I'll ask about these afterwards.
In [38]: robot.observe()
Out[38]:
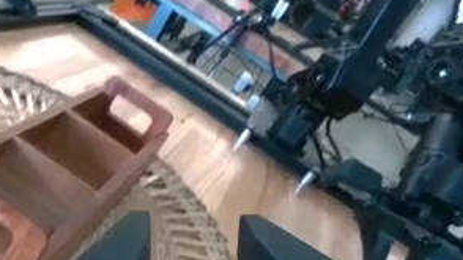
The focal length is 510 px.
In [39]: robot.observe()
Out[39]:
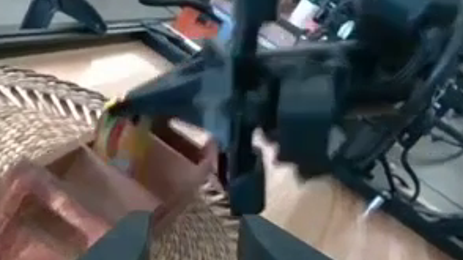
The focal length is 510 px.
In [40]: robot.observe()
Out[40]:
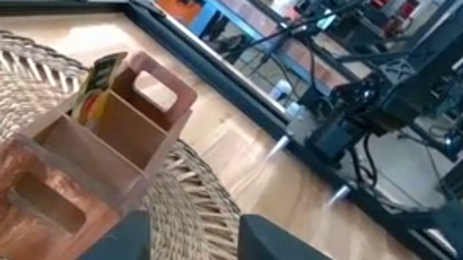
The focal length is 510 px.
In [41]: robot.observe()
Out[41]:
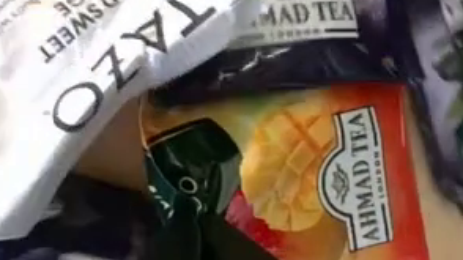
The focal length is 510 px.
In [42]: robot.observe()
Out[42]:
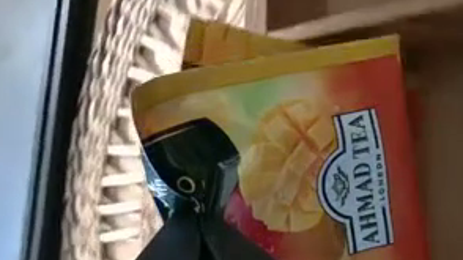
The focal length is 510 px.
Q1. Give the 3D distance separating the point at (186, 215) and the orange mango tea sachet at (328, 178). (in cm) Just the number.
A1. 3.8

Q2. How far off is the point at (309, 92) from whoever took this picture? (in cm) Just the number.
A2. 12.5

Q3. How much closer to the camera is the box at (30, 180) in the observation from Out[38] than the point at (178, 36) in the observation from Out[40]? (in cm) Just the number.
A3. 49.5

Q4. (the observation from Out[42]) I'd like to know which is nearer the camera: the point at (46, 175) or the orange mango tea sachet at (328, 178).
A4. orange mango tea sachet at (328, 178)

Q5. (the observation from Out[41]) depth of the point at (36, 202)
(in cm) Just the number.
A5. 10.0

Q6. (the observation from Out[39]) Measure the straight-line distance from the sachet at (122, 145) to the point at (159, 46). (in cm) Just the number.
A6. 45.6

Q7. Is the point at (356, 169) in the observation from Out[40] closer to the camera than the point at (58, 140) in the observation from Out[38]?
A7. No

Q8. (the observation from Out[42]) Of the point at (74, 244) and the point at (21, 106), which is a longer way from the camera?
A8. point at (21, 106)

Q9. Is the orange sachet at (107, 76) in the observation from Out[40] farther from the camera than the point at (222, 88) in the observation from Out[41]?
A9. Yes

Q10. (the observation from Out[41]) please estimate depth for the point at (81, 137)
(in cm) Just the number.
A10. 9.9

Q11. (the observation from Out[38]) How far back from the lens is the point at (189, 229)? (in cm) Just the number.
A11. 43.9

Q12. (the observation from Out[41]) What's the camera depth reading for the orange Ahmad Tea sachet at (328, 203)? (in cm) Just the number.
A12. 12.0

